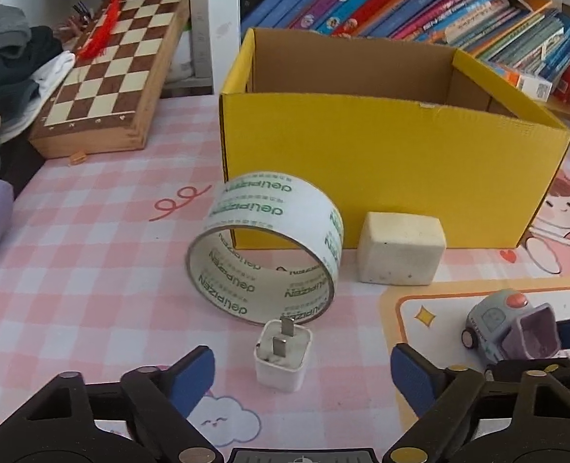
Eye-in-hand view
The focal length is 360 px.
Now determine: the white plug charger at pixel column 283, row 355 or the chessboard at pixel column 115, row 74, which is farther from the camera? the chessboard
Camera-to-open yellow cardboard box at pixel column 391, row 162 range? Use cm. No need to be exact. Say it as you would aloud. twenty-one centimetres
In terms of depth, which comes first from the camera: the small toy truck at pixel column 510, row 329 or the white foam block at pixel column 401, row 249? the small toy truck
